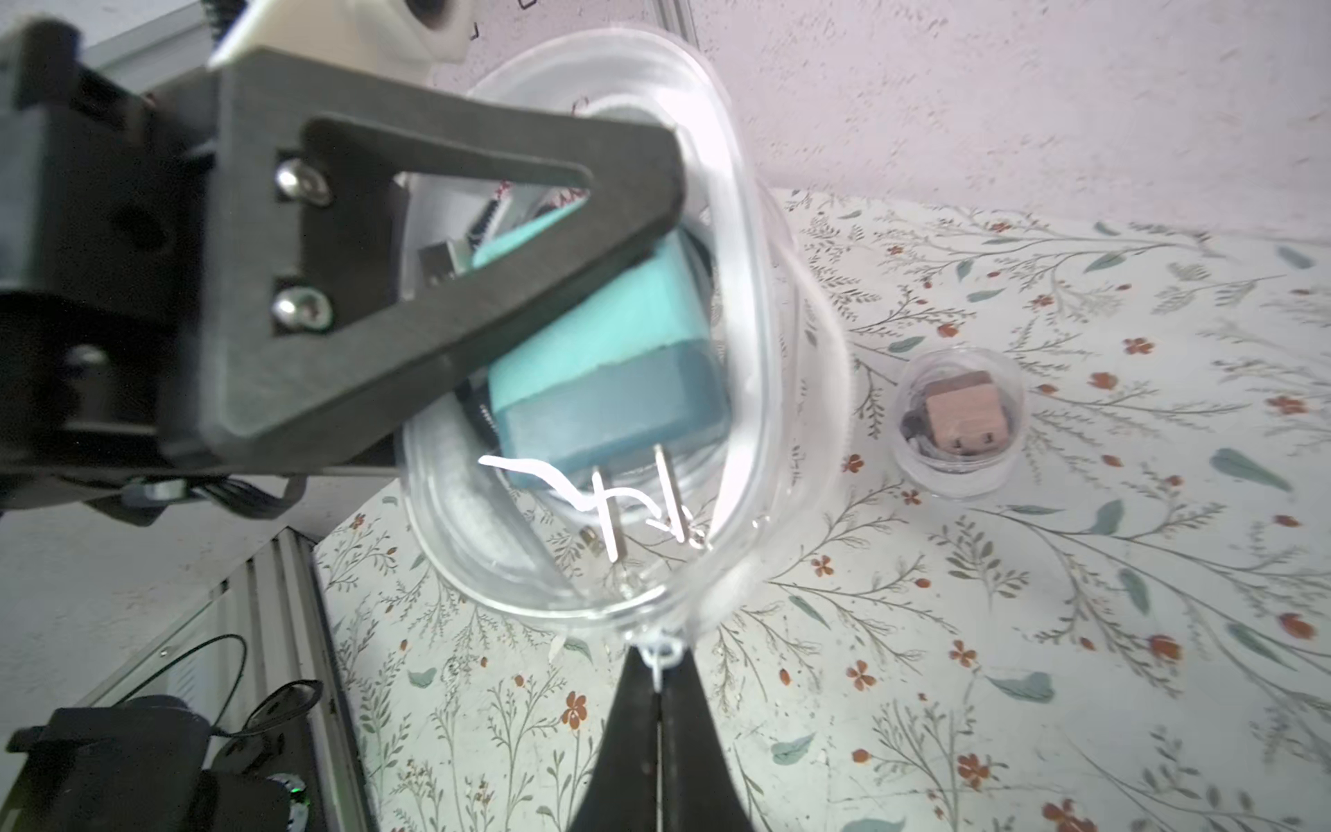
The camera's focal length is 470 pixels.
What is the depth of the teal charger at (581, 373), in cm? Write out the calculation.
Physical span: about 4.1 cm
Edges: (490, 402), (709, 333)
Apparent span = sqrt((709 - 490)^2 + (402 - 333)^2) = 230 px
Distance from the camera = focal length * physical span / apparent span = 470 * 4.1 / 230 = 8.4 cm
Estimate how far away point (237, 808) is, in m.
0.274
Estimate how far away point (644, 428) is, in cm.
7.7
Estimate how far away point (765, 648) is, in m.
0.289
